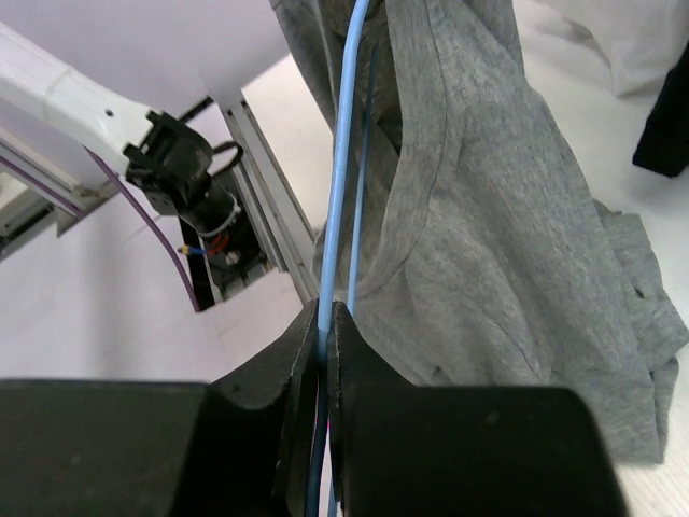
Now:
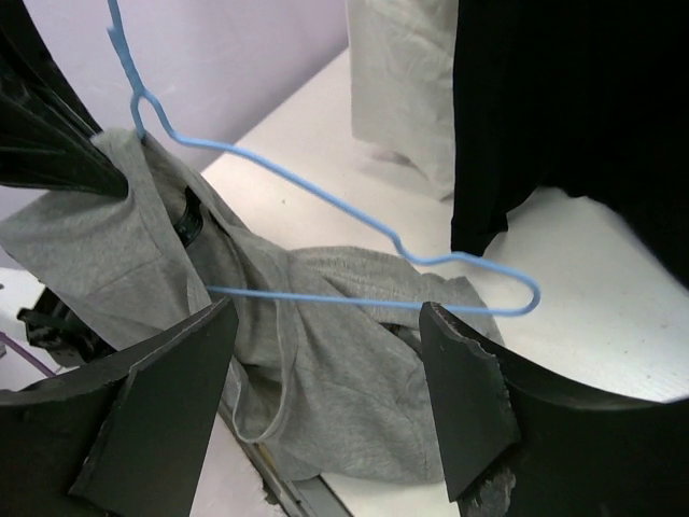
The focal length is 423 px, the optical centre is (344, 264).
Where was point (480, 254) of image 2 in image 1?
[673, 175]
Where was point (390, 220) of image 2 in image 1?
hidden
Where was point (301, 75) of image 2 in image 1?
out of view
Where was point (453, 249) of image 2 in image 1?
[635, 163]
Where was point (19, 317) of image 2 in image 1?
[125, 152]
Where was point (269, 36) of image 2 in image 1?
out of view
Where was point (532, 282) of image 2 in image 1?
out of view
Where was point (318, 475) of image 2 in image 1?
hidden
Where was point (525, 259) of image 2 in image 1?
out of view
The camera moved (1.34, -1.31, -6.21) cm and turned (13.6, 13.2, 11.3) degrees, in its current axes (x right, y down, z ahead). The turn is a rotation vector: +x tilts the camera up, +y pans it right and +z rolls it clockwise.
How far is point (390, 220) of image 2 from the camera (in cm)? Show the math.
Match in image 1: hidden, so can't triangulate
Depth: about 54.0 cm
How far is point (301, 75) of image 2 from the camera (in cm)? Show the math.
Match in image 1: out of view, so can't triangulate
Depth: about 89.8 cm
